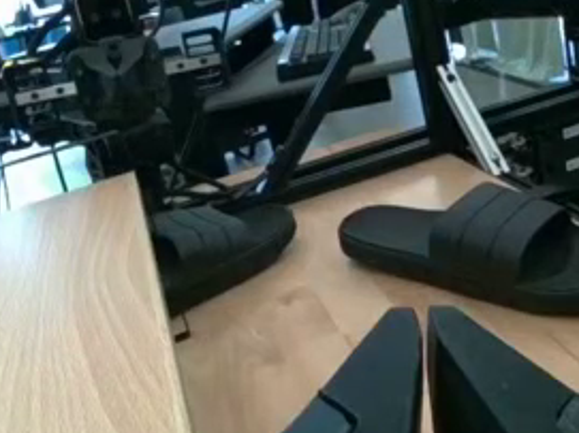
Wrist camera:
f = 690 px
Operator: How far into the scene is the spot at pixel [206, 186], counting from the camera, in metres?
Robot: 0.847 m.
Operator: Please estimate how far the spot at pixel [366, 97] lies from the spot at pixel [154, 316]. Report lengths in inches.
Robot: 30.6 in.
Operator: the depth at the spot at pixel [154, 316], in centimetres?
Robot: 29.9 cm.
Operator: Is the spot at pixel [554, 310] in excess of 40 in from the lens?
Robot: Nope.
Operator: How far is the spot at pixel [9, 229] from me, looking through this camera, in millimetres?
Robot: 473 mm.
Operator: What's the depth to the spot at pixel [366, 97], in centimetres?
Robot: 102.4 cm.
